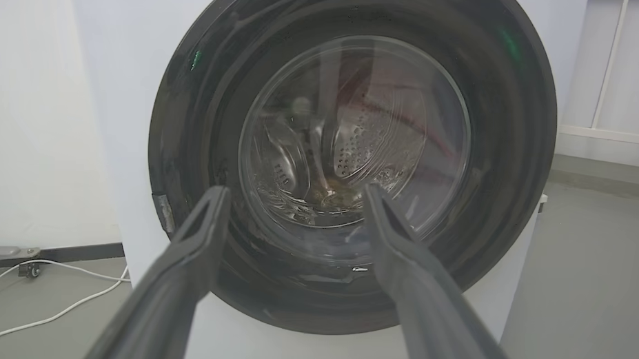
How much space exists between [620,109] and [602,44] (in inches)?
11.16

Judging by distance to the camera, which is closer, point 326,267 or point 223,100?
point 223,100

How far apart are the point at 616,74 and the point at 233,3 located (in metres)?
1.69

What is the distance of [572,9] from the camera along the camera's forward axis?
425mm

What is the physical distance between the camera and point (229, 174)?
0.42 metres

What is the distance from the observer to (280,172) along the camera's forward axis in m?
0.49

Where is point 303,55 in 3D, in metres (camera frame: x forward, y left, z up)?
(0.386, 0.018, 0.143)

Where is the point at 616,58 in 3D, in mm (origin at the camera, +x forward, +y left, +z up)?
(1356, -1193, 485)

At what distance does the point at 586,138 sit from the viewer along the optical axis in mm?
1542

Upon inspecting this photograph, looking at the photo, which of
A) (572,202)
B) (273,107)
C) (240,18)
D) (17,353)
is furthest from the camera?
(572,202)

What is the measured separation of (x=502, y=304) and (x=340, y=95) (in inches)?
18.54

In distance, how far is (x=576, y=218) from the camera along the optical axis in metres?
1.23

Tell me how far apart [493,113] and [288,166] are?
27.4 centimetres

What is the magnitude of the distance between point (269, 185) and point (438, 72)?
0.26 meters

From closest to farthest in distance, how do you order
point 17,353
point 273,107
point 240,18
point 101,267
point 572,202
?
point 240,18 < point 273,107 < point 17,353 < point 101,267 < point 572,202

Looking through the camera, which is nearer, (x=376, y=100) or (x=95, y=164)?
(x=376, y=100)

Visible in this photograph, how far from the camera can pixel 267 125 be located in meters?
0.45

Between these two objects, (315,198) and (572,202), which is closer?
(315,198)

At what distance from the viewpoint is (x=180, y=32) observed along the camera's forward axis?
0.34 meters

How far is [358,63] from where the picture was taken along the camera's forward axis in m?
0.42

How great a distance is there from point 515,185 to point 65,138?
3.547 ft

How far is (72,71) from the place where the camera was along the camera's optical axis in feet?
2.74

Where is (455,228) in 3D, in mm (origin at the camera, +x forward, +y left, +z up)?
(488, -191, -69)
